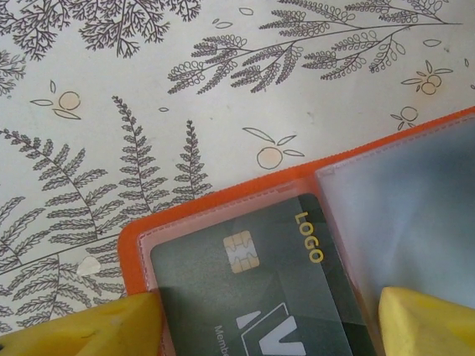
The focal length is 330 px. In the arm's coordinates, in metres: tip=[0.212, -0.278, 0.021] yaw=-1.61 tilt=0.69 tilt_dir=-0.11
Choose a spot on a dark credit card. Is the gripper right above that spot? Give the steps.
Dark credit card: pixel (279, 304)
Spot straight below the gripper: (270, 306)
Error right in the picture ≈ 0.002 m
Error up in the picture ≈ 0.001 m
Picture right, in the arm's axes = (cos(yaw), sin(yaw)) = (cos(-1.61), sin(-1.61)) = (-0.039, -0.999)
Picture up, in the arm's axes = (-sin(yaw), cos(yaw)) = (0.999, -0.039)
Move = error right × picture right + error up × picture up = 0.002 × (-0.039, -0.999) + 0.001 × (0.999, -0.039) = (0.001, -0.002) m
Target = tip + move = (0.212, -0.278) + (0.001, -0.002) = (0.213, -0.280) m
Length of the move = √(0.001² + (-0.002)²) = 0.002 m
Lined up (within 0.02 m)? 0.002 < 0.02, so yes
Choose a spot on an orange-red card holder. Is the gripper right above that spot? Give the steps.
Orange-red card holder: pixel (211, 206)
Spot straight below the gripper: (270, 306)
Error right in the picture ≈ -0.018 m
Error up in the picture ≈ 0.030 m
Picture right, in the arm's axes = (cos(yaw), sin(yaw)) = (cos(-1.61), sin(-1.61)) = (-0.039, -0.999)
Picture up, in the arm's axes = (-sin(yaw), cos(yaw)) = (0.999, -0.039)
Move = error right × picture right + error up × picture up = -0.018 × (-0.039, -0.999) + 0.030 × (0.999, -0.039) = (0.031, 0.017) m
Target = tip + move = (0.212, -0.278) + (0.031, 0.017) = (0.243, -0.261) m
Length of the move = √(0.031² + 0.017²) = 0.035 m
Lined up (within 0.02 m)? 0.035 ≥ 0.02, so no
